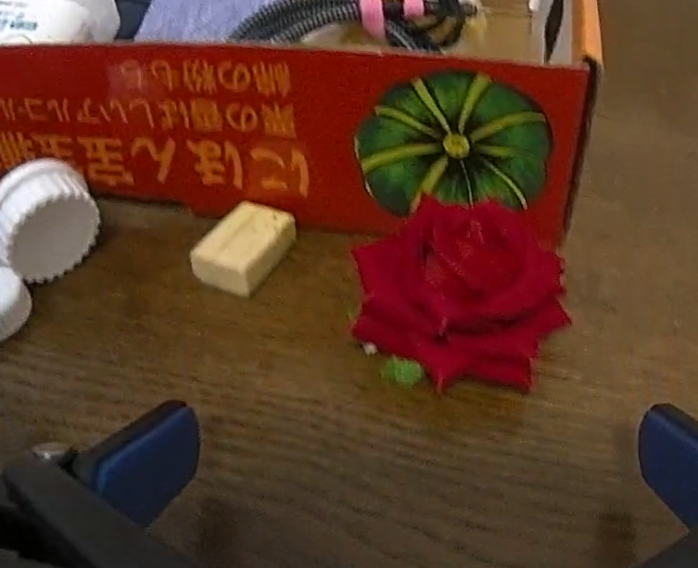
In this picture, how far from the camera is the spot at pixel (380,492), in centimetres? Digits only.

16.6

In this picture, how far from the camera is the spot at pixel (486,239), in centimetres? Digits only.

17.9

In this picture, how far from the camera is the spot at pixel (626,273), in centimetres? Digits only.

21.7

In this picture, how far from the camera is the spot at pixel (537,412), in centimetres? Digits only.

18.0

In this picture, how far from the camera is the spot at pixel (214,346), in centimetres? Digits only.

20.4

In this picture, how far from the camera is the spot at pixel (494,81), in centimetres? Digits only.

18.3

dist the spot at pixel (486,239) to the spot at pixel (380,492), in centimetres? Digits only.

7.1

